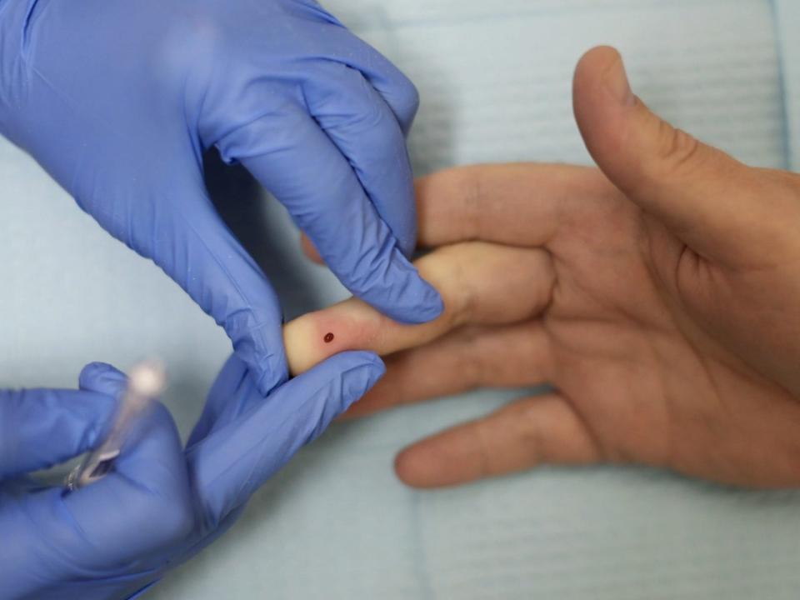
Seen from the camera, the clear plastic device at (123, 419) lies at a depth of 26.0 centimetres.
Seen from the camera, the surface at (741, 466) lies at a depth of 29.6 centimetres.
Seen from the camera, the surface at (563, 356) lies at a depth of 31.1 centimetres.
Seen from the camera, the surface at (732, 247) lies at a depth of 25.3 centimetres.
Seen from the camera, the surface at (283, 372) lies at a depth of 27.2 centimetres.
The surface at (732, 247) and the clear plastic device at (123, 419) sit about 13.9 centimetres from each other.
